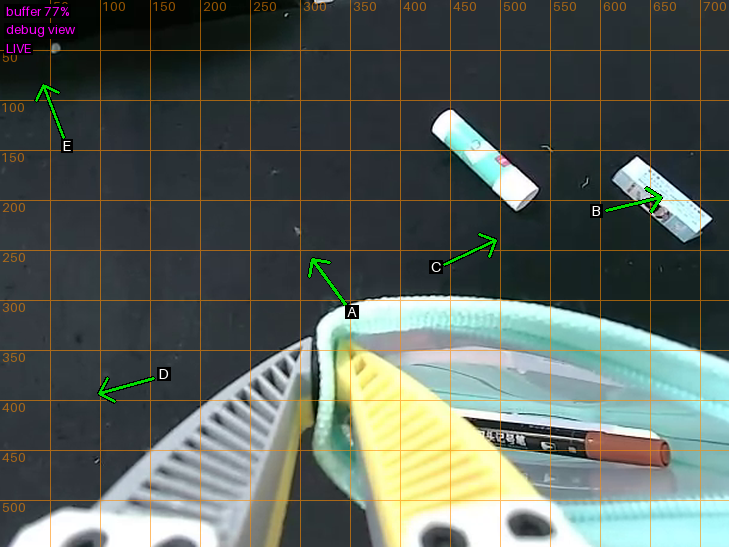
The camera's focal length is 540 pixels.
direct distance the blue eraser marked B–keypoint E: 350 millimetres.
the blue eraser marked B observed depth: 293 millimetres.
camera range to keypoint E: 311 millimetres.
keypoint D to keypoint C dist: 221 millimetres.
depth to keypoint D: 276 millimetres.
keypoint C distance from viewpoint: 294 millimetres.
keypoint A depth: 291 millimetres.
